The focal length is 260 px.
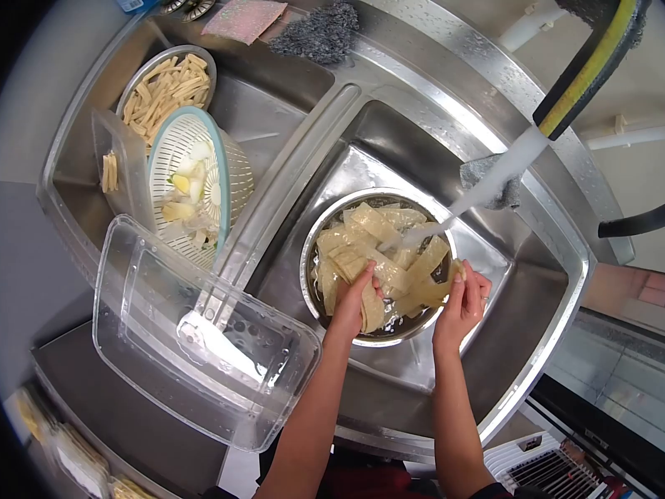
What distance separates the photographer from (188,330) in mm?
298

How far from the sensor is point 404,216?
43.2 cm

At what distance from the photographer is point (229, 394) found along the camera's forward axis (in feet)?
1.012

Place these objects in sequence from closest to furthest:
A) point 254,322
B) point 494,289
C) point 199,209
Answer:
point 254,322
point 199,209
point 494,289

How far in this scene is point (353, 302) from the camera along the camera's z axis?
37.4cm

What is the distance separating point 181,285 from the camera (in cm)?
29.1

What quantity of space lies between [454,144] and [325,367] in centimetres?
35.2

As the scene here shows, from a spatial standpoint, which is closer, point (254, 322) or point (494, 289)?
point (254, 322)

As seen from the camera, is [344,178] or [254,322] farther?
[344,178]

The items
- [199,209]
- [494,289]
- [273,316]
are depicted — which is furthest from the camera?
[494,289]

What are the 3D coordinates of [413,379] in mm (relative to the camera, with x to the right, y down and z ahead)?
(190, 317, 539)

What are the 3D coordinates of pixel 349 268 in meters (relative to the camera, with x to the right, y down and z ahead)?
(0.027, 0.030, 0.402)

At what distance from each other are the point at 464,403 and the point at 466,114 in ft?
1.378

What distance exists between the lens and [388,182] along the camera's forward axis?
1.579ft

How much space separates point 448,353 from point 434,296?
0.160 m

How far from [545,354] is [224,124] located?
834 mm

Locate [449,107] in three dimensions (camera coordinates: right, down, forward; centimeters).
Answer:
(16.0, -20.3, 29.3)

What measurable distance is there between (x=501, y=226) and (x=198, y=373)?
67.4cm

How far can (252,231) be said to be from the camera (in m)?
0.298

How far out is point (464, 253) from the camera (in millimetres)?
525

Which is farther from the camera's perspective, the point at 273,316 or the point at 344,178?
the point at 344,178

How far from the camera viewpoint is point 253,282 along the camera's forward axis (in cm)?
48.2

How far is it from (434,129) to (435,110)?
1.19 inches
